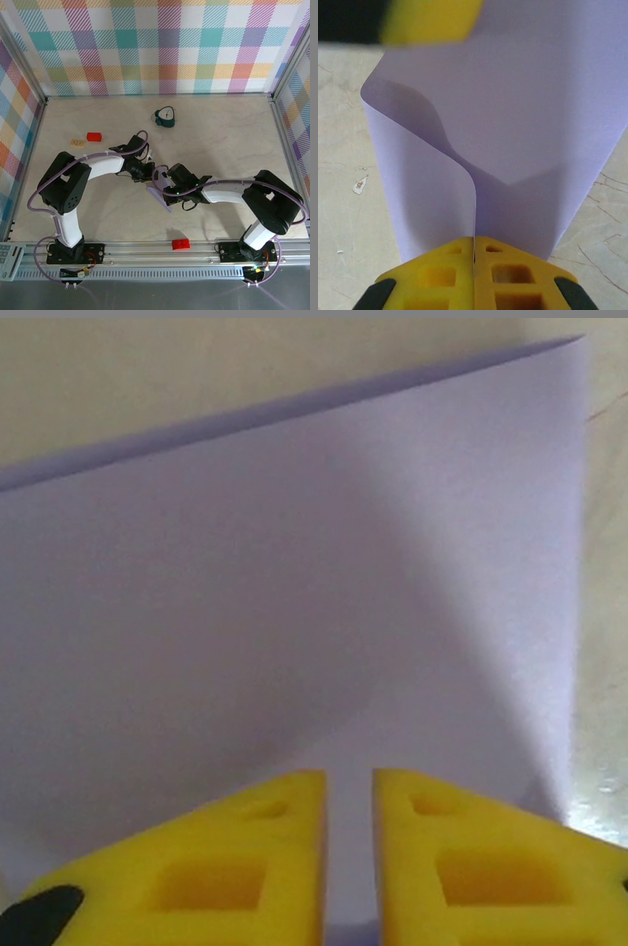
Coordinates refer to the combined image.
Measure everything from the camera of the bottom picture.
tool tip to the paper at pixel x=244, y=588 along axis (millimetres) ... 12
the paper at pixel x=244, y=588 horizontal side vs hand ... left
